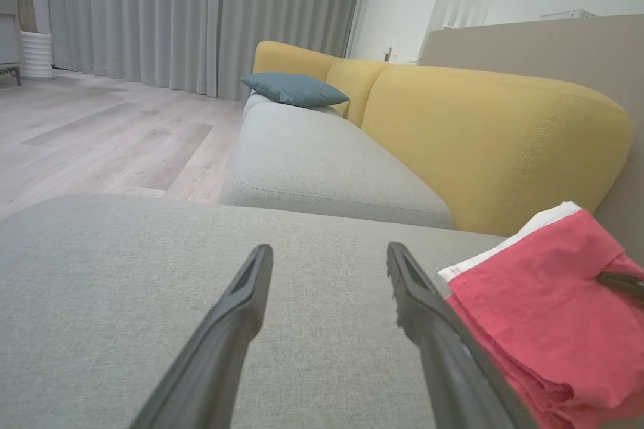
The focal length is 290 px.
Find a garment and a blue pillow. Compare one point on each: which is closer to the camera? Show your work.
Garment: pixel (554, 321), depth ≈ 25.7 cm
Blue pillow: pixel (294, 89), depth ≈ 156.1 cm
Comparison: 25.7 < 156.1
Answer: garment
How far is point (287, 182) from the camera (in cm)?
62.4
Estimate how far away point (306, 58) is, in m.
2.529
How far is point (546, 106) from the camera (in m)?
0.598
